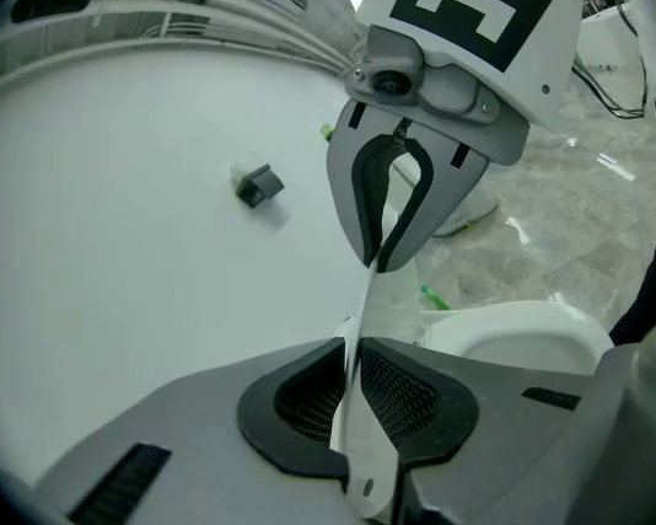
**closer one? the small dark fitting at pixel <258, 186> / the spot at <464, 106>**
spot at <464, 106>

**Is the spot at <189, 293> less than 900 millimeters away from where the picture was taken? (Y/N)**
Y.

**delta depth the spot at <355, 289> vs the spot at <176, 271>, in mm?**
477

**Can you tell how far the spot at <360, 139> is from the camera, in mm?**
97

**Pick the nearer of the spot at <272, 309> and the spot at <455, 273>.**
spot at <272, 309>

